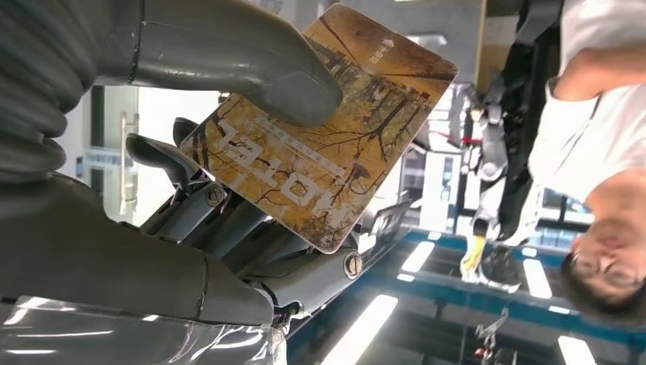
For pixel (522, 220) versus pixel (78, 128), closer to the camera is pixel (522, 220).
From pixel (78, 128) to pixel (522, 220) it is 11.3 ft.
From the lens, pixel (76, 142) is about 10.7 ft away.
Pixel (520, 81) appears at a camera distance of 5.8 ft.
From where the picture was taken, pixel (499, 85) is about 5.9 ft away.
